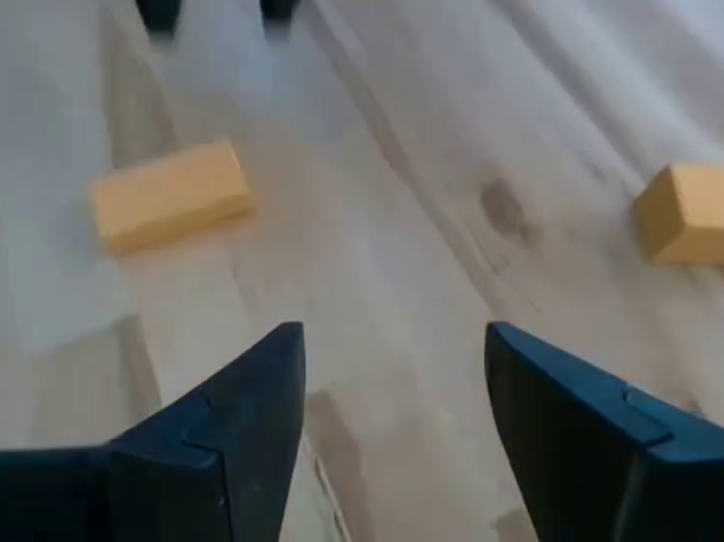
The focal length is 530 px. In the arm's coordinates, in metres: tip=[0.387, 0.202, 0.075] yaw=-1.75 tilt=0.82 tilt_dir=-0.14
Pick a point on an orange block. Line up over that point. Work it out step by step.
Orange block: pixel (179, 193)
Going straight down, the gripper lands at: (393, 414)
Error right in the image ≈ -0.084 m
Error up in the image ≈ 0.083 m
Image right, in the arm's axes = (cos(yaw), sin(yaw)) = (cos(-1.75), sin(-1.75)) = (-0.178, -0.984)
Image up, in the arm's axes = (-sin(yaw), cos(yaw)) = (0.984, -0.178)
Move = error right × image right + error up × image up = -0.084 × (-0.178, -0.984) + 0.083 × (0.984, -0.178) = (0.097, 0.068) m
Target = tip + move = (0.387, 0.202) + (0.097, 0.068) = (0.484, 0.270) m
Distance to move = √(0.097² + 0.068²) = 0.118 m
Lined up before moving (within 0.02 m)? 0.118 ≥ 0.02, so no
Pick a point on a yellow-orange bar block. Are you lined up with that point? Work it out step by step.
Yellow-orange bar block: pixel (723, 214)
Going straight down, the gripper lands at: (393, 414)
Error right in the image ≈ 0.120 m
Error up in the image ≈ 0.064 m
Image right, in the arm's axes = (cos(yaw), sin(yaw)) = (cos(-1.75), sin(-1.75)) = (-0.178, -0.984)
Image up, in the arm's axes = (-sin(yaw), cos(yaw)) = (0.984, -0.178)
Move = error right × image right + error up × image up = 0.120 × (-0.178, -0.984) + 0.064 × (0.984, -0.178) = (0.042, -0.129) m
Target = tip + move = (0.387, 0.202) + (0.042, -0.129) = (0.429, 0.073) m
Distance to move = √(0.042² + (-0.129)²) = 0.136 m
Lined up (within 0.02 m)? 0.136 ≥ 0.02, so no
